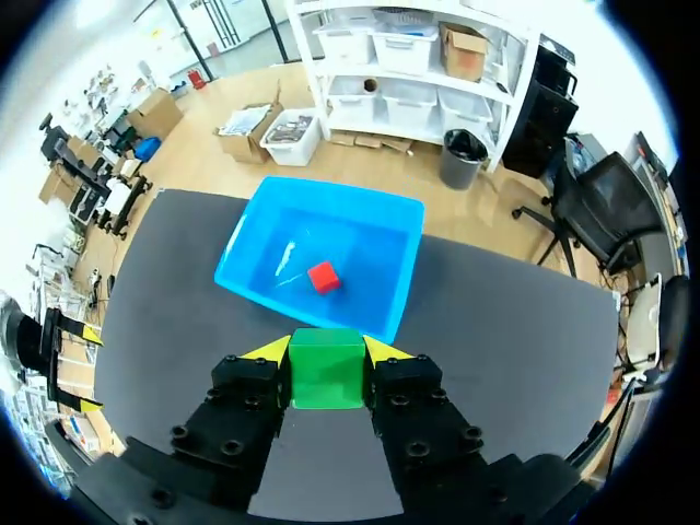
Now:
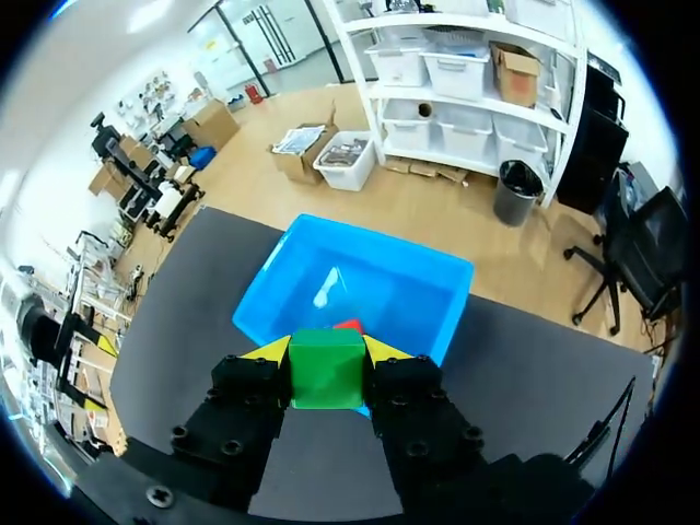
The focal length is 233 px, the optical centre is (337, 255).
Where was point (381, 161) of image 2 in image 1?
[326, 136]
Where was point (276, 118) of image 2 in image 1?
[219, 102]
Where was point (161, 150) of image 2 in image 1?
[106, 146]
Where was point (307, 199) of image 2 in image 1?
[256, 178]
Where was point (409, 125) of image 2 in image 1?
[354, 100]
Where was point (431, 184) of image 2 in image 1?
[376, 154]
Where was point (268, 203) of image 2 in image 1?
[217, 186]
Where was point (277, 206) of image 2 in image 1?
[225, 187]
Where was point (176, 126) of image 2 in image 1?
[121, 119]
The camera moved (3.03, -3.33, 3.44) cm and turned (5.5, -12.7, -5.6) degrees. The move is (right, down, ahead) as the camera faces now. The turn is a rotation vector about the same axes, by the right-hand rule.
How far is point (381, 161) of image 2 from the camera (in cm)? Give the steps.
Same point in image 1: (326, 136)
Lens distortion: too large to triangulate
Depth by eye ≈ 142.0 cm
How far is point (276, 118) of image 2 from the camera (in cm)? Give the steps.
Same point in image 1: (219, 102)
Lens distortion: too large to triangulate
Depth by eye ≈ 239.1 cm
